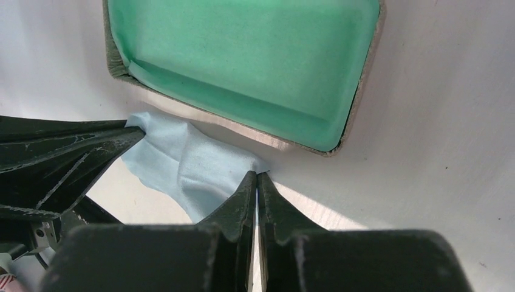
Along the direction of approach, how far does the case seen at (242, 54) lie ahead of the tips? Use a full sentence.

The fingertips would come level with the case seen at (242, 54) after a forward move of 0.044 m.

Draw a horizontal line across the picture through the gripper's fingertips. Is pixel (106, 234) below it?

Yes.

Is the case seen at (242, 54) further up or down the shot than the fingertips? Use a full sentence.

The case seen at (242, 54) is further up in the shot.

